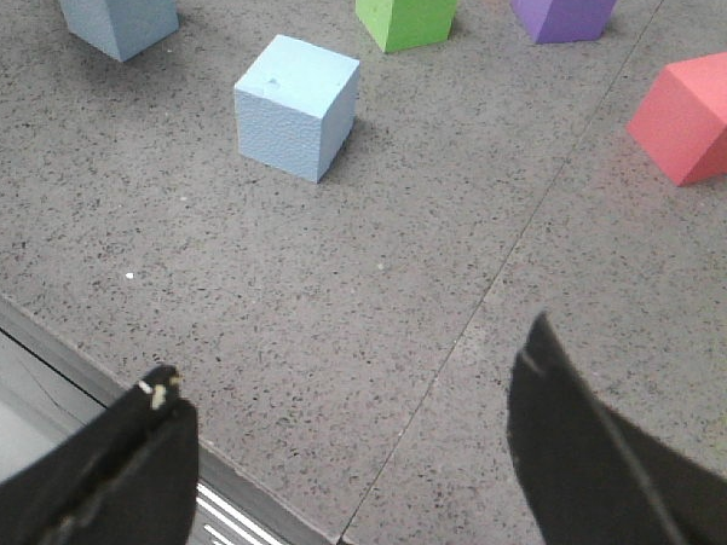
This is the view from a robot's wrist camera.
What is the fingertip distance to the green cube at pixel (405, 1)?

~40.5 centimeters

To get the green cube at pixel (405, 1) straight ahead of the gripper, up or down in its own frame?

up

